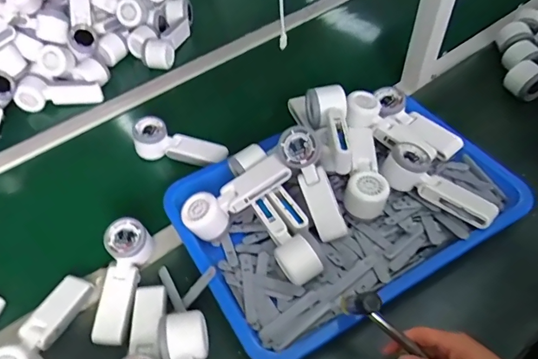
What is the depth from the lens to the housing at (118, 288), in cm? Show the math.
Opposite edges: (130, 217), (114, 345)
True size across the view: about 17.8 cm
Apparent size = sqrt((130 - 114)^2 + (345 - 217)^2) = 129 px
Focal length: about 420 px
Depth = focal length * true size / apparent size = 420 * 17.8 / 129 = 58.0 cm
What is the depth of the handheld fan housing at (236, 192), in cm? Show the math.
Opposite edges: (189, 230), (277, 157)
True size across the view: about 16.6 cm
Apparent size = sqrt((277 - 189)^2 + (230 - 157)^2) = 114 px
Depth = focal length * true size / apparent size = 420 * 16.6 / 114 = 61.2 cm
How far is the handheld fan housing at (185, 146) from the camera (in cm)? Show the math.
Opposite edges: (135, 122), (223, 160)
True size across the view: about 16.6 cm
Apparent size = sqrt((223 - 135)^2 + (160 - 122)^2) = 96 px
Depth = focal length * true size / apparent size = 420 * 16.6 / 96 = 72.6 cm
